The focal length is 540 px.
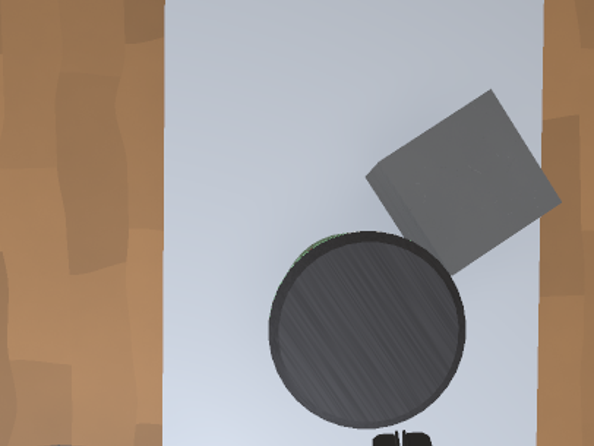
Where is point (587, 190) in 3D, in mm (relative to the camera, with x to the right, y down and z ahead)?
(170, -19, 305)

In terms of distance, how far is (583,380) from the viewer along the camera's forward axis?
302mm

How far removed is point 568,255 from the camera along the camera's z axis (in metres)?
0.30

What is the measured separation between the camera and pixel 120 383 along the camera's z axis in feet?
1.01

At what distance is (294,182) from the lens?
30.8 cm

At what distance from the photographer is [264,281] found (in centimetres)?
30.7

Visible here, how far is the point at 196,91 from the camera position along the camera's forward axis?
311 millimetres

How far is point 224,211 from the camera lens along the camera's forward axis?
0.31 m

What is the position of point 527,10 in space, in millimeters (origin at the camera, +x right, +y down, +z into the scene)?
(133, -122, 307)

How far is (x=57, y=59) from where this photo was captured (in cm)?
31.5
